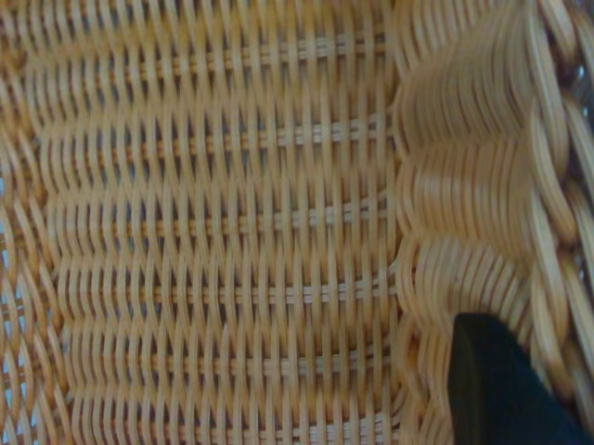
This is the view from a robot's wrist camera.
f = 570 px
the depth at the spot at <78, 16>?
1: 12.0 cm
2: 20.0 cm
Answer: 2: 20.0 cm
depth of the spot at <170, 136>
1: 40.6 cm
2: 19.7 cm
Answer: 2: 19.7 cm
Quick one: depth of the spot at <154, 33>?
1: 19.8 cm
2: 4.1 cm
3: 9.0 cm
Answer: 1: 19.8 cm
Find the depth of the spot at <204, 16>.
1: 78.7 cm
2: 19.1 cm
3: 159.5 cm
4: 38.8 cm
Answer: 2: 19.1 cm
